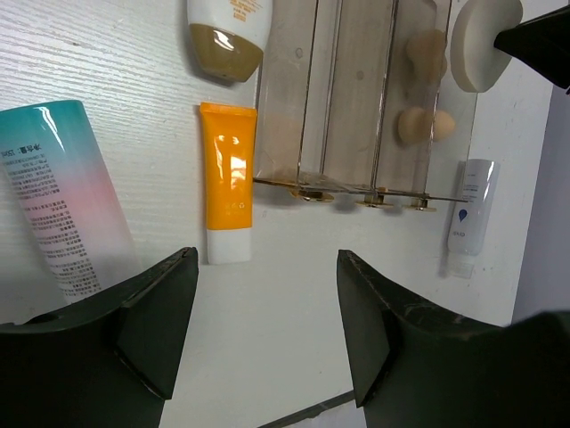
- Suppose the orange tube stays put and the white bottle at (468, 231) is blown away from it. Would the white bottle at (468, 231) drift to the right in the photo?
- yes
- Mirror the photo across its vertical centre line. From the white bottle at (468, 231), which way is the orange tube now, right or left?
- right
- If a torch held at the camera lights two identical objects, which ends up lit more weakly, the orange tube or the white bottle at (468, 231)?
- the white bottle
